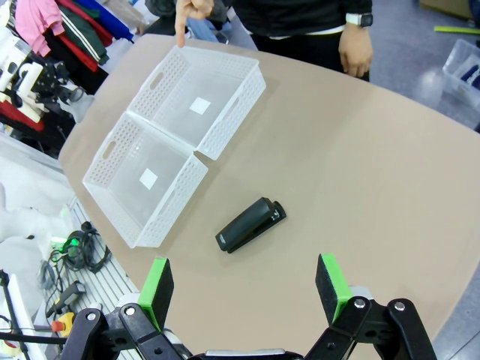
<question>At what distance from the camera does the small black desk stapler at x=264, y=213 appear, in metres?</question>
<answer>0.416</answer>
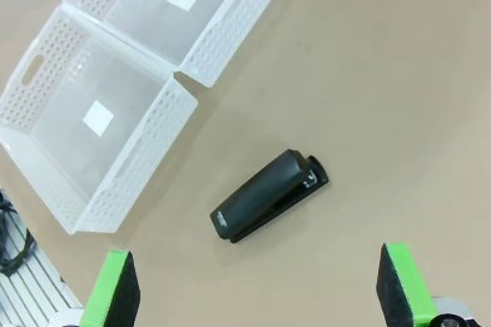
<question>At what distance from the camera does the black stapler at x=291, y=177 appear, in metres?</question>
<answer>0.416</answer>
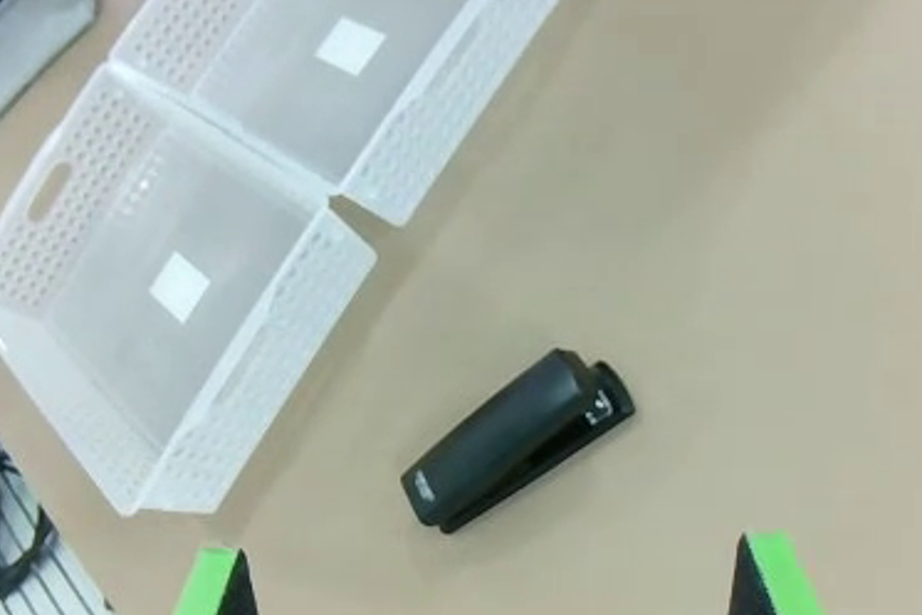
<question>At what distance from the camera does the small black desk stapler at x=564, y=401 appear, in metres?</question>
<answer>0.416</answer>
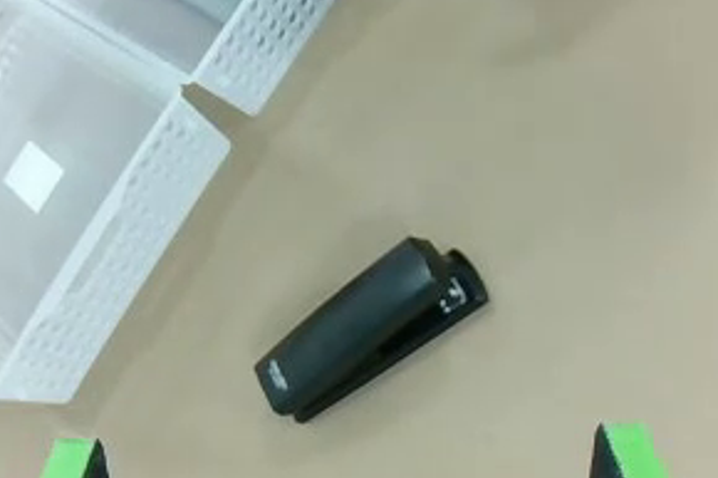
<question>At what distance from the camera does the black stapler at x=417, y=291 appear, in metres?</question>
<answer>0.415</answer>
